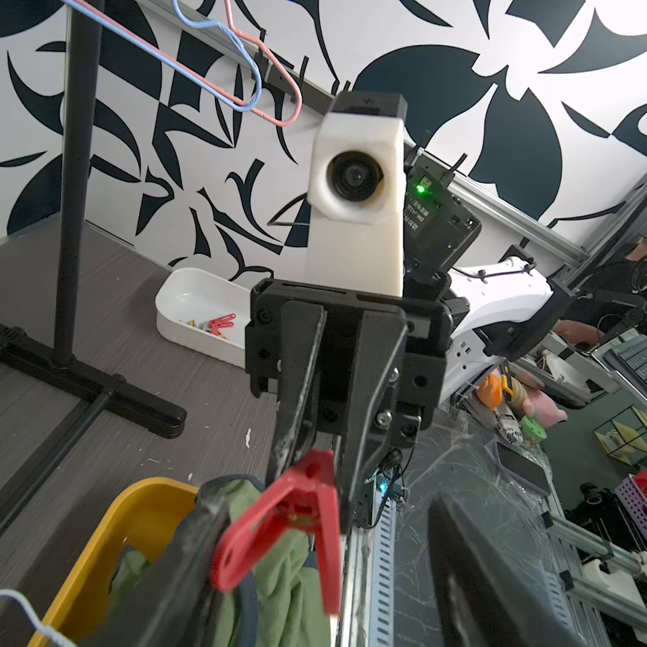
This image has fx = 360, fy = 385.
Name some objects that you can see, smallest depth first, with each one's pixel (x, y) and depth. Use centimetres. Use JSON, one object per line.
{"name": "green cloth", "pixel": [291, 613], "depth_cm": 36.0}
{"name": "yellow plastic basket", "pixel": [145, 517], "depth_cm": 45.9}
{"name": "white plastic tray", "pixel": [199, 295], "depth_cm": 78.8}
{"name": "black smartphone", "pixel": [521, 468], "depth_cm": 88.4}
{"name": "pink plush toy", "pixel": [537, 405], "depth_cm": 101.1}

